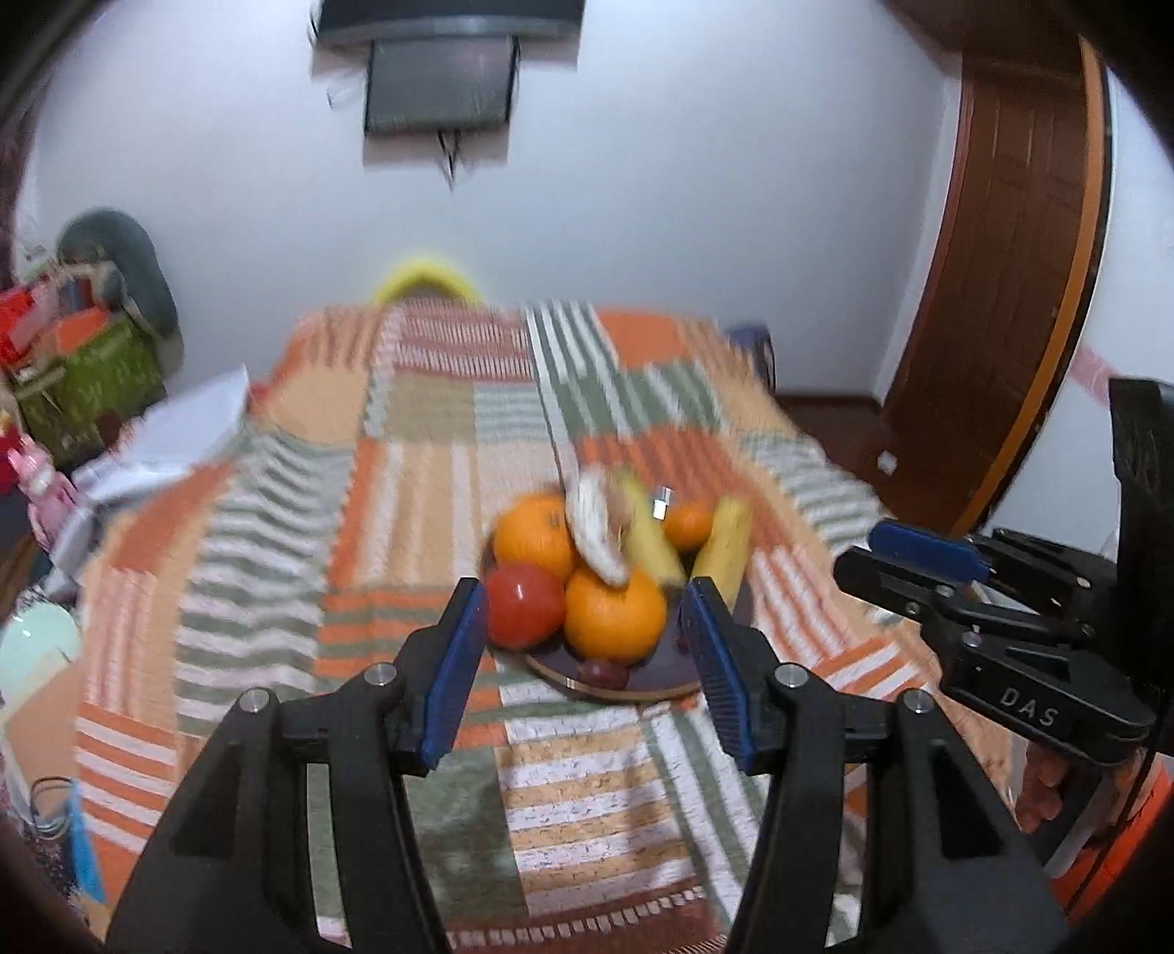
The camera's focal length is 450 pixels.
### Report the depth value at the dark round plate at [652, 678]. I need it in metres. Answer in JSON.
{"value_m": 0.252}

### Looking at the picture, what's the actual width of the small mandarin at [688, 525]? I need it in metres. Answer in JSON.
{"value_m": 0.035}

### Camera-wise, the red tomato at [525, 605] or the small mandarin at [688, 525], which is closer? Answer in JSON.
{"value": "red tomato"}

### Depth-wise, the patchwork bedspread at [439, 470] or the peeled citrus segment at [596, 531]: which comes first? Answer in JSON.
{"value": "peeled citrus segment"}

